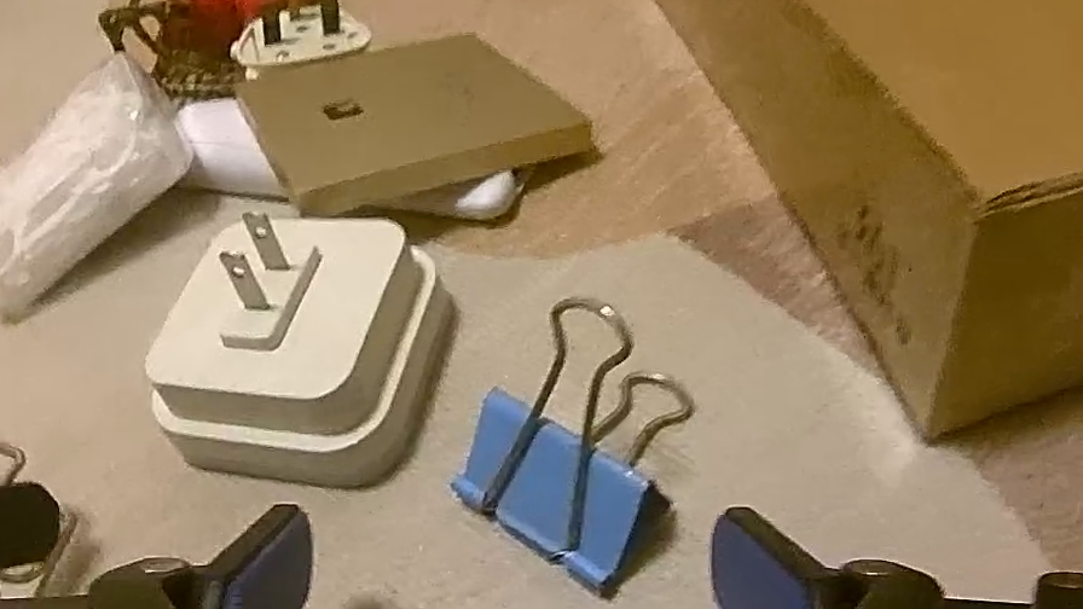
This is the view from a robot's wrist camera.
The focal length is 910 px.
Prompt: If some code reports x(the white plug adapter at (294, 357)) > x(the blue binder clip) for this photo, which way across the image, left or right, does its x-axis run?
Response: Left.

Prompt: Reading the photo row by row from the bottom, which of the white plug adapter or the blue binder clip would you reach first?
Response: The blue binder clip.

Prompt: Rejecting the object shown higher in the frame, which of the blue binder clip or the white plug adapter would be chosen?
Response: The blue binder clip.

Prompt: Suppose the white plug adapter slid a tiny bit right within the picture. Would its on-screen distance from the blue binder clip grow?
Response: No.

